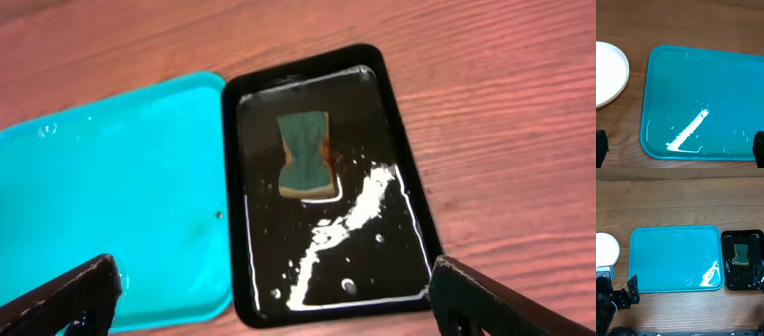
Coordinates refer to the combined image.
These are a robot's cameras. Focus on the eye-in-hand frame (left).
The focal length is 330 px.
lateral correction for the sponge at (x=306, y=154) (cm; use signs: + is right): 3.5
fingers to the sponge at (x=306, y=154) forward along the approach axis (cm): 24.2
